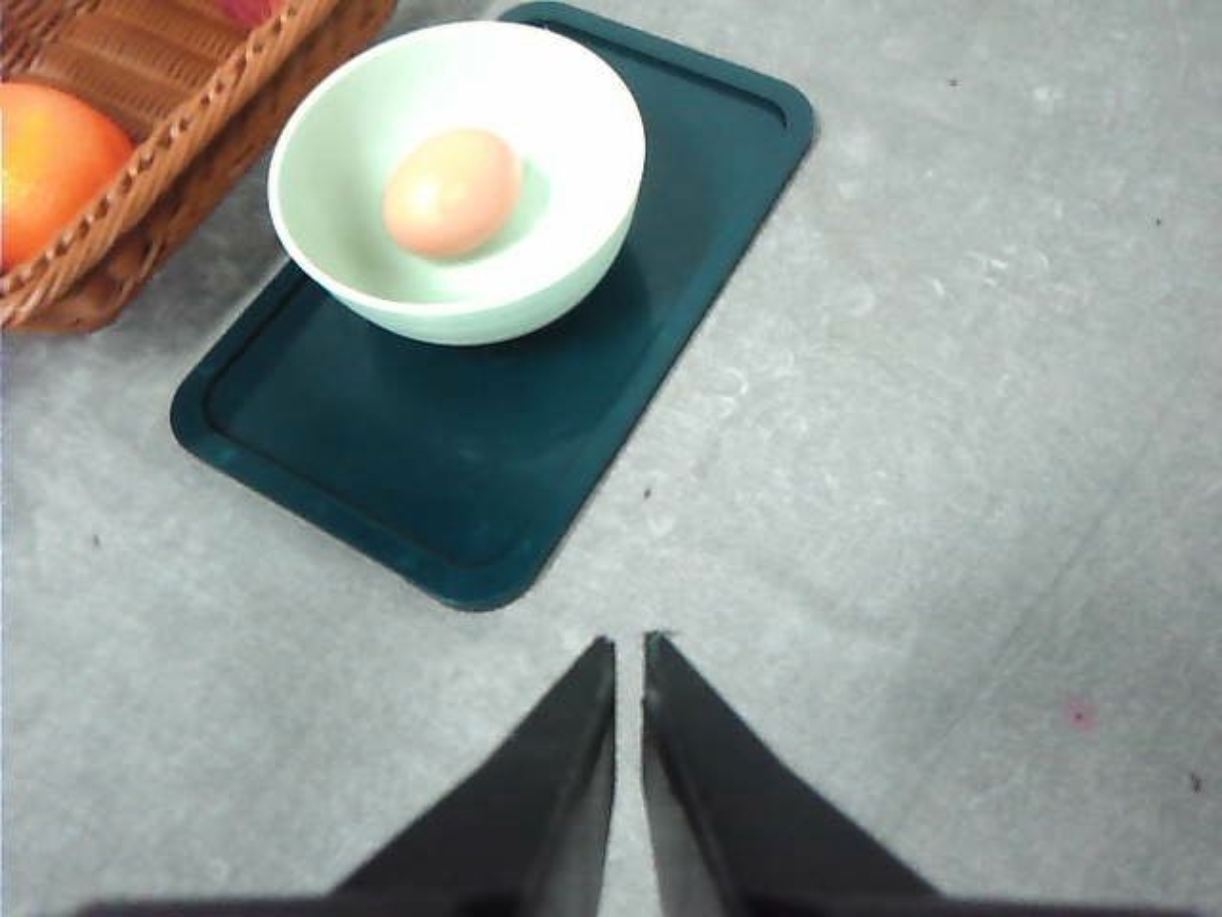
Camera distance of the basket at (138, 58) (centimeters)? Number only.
41.7
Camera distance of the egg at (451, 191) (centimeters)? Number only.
32.5
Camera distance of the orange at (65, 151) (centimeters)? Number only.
32.4
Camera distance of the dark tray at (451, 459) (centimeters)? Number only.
32.3
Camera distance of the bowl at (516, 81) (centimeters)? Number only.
33.8
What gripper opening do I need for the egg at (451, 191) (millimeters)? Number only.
57
